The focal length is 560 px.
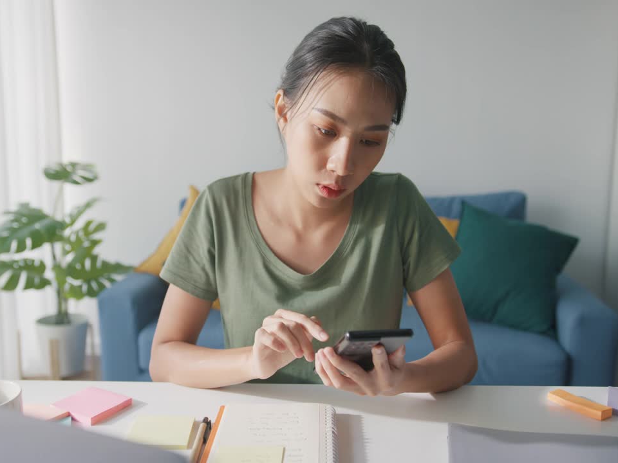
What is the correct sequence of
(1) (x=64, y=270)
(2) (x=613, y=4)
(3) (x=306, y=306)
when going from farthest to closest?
(2) (x=613, y=4) > (1) (x=64, y=270) > (3) (x=306, y=306)

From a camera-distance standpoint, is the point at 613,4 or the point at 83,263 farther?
the point at 613,4

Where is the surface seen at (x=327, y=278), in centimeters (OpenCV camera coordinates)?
(3, 9, 107)

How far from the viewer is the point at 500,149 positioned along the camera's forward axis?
2.80 m

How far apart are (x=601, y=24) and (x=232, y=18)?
173 centimetres

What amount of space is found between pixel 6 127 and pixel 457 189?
213 centimetres

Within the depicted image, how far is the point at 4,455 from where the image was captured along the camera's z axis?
29cm

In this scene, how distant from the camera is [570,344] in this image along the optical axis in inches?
76.3

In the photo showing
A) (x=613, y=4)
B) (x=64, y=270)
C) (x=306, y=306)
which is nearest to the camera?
(x=306, y=306)

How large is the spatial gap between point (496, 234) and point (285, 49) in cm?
135

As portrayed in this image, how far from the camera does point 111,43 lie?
277 centimetres

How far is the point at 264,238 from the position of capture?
1.10m

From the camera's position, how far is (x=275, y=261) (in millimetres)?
1064

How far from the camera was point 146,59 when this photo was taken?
9.13 ft

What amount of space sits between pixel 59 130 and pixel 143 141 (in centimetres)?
43

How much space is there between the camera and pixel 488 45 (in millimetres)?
2743

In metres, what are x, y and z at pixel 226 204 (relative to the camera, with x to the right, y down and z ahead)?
(-0.16, -0.05, 1.10)

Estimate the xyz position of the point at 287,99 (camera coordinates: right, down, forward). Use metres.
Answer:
(-0.04, -0.24, 1.02)

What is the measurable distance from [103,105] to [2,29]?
1.88 feet

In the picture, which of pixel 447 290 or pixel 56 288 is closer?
pixel 447 290

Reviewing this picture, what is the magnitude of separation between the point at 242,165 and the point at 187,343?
6.27ft

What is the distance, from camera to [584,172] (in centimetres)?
280

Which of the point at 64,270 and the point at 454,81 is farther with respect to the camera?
the point at 454,81
